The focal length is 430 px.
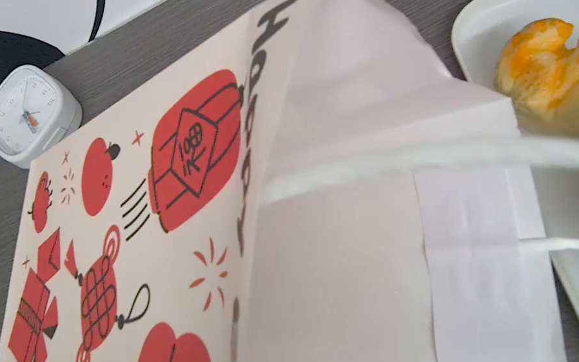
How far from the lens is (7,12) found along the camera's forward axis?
45.5cm

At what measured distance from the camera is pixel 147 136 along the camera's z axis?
16.4 cm

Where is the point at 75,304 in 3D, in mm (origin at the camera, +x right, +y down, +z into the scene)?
(-89, 47, 169)

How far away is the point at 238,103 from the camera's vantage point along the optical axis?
0.12 metres

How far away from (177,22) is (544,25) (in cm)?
32.9

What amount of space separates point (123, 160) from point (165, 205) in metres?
0.04

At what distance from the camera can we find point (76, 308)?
6.58 inches

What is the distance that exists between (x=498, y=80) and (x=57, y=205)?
275 millimetres

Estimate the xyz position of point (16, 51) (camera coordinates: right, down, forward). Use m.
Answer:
(-0.347, -0.154, 0.499)

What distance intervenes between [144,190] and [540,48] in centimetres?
25.7

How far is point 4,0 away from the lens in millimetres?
443

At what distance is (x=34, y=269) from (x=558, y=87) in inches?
12.06

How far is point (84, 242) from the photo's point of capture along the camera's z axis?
17.7cm

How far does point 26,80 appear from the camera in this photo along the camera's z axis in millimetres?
424

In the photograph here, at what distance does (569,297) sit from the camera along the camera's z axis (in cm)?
27.4

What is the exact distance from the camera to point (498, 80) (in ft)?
0.98

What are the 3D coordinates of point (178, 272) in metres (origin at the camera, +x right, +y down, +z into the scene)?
(-0.033, 0.025, 0.126)
